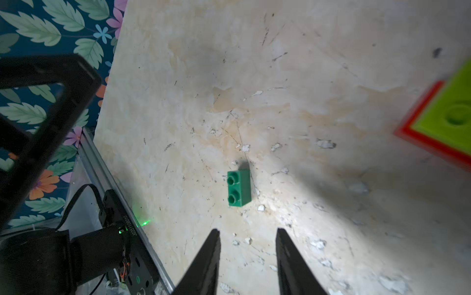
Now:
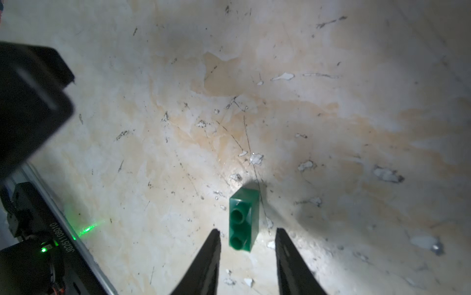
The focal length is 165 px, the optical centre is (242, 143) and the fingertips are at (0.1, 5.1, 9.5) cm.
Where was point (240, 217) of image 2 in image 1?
[232, 181]
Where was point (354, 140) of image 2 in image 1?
[302, 124]
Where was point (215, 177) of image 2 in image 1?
[223, 165]
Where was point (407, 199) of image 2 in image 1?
[340, 158]
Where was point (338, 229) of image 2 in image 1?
[301, 189]
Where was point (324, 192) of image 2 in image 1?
[289, 163]
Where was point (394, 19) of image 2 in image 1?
[312, 48]
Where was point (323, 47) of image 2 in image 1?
[277, 71]
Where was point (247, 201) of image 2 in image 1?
[237, 171]
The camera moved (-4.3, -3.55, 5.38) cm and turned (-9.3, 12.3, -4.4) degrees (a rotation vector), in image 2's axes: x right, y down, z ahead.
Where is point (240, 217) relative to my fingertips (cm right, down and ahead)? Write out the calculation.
In image 1: (232, 181)
Lens distortion: small
With the camera's turn undone = (232, 181) rotated by (9.3, -12.3, 4.4) degrees = (194, 152)
Shift in y = 152 − 217 = -65 px
Pixels from centre = 152 − 143 = 9 px
Depth = (focal length × move down − pixels from centre × move ahead) / shift = (165 × (-3.55) − 9 × 5.38) / (-65) = (-585.75 − 48.42) / (-65) = -634.17 / (-65) = 9.8 cm
Right of the camera ≈ -0.1 cm
Down from the camera ≈ 4.1 cm
From the fingertips = (right, down, depth) − fingertips = (-0.1, 4.1, 9.8) − (0.1, 5.1, 9.5) = (-0.2, -1.0, 0.3) cm
If I closed now, would that point be between the fingertips? maybe
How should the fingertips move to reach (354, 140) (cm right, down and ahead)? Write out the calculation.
In image 1: (302, 124)
Lens distortion: small
With the camera's turn undone = (302, 124) rotated by (9.3, -12.3, 4.4) degrees = (268, 101)
Shift in x = 268 − 354 = -86 px
Pixels from centre = 268 − 242 = 26 px
Depth = (focal length × move right − pixels from centre × move ahead) / shift = (165 × (-4.3) − 26 × 5.38) / (-86) = (-709.5 − 139.88) / (-86) = -849.38 / (-86) = 9.9 cm
Right of the camera = (x − centre x) × depth / focal length = (354 − 242) × 9.9 / 165 = 6.7 cm
Down from the camera = (y − centre y) × depth / focal length = (140 − 143) × 9.9 / 165 = -0.2 cm
From the fingertips = (right, down, depth) − fingertips = (6.7, -0.2, 9.9) − (0.1, 5.1, 9.5) = (6.6, -5.3, 0.4) cm
If I closed now, would that point be between the fingertips? no
